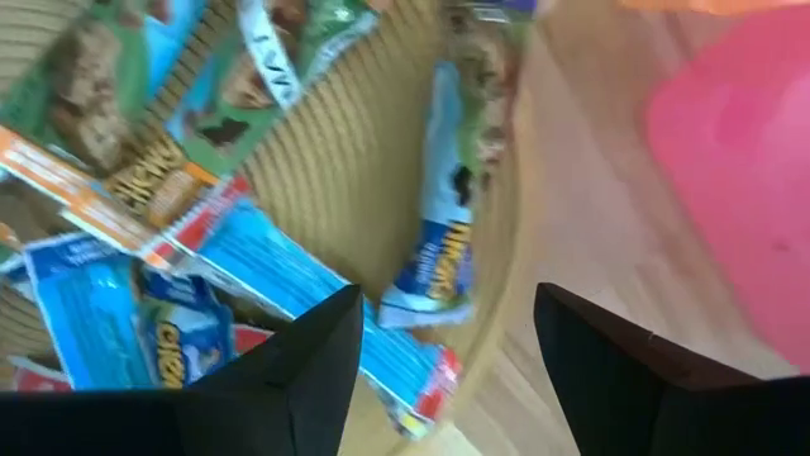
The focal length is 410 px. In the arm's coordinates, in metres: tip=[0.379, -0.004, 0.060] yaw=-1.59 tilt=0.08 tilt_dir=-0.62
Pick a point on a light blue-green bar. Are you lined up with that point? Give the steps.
Light blue-green bar: at (433, 271)
Where the gripper would land: (434, 243)
Offset right in the image ≈ 0.000 m
Offset up in the image ≈ -0.012 m
Image right, in the arm's axes = (cos(yaw), sin(yaw)) = (cos(-1.59), sin(-1.59)) = (-0.019, -1.000)
Image up, in the arm's axes = (-sin(yaw), cos(yaw)) = (1.000, -0.019)
Move = offset right · image right + offset up · image up = 0.000 · (-0.019, -1.000) + (-0.012) · (1.000, -0.019) = (-0.012, 0.000) m
Goal = tip + move = (0.379, -0.004) + (-0.012, 0.000) = (0.367, -0.004) m
Distance to move = √((-0.012)² + 0.000²) = 0.012 m
Lined up (within 0.02 m)? 0.012 < 0.02, so yes
